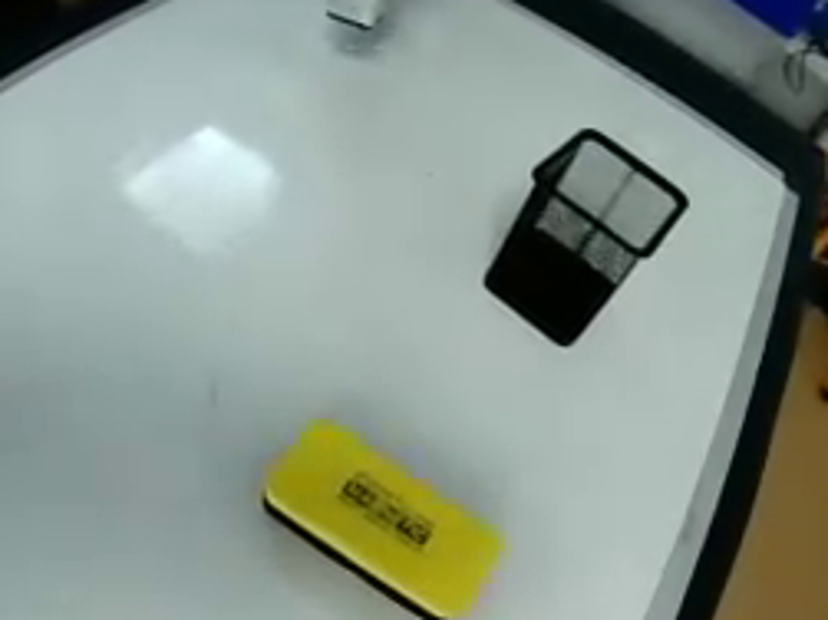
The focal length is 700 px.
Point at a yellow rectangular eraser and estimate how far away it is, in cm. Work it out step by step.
Location: (374, 519)
Edge pixels: (285, 456), (481, 590)
Span in pixels = √((481 - 285)² + (590 - 456)²) = 237 px
Actual span ≈ 10.8 cm
Distance = focal length × actual span / span in pixels = 700 × 10.8 / 237 = 31.9 cm
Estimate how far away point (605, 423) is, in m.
0.412
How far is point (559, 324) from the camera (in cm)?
43.0
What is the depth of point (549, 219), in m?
0.387
